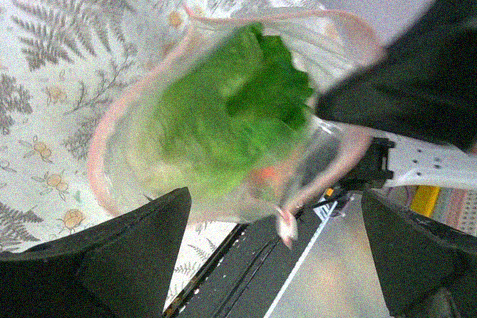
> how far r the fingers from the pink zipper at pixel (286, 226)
1.8 inches.
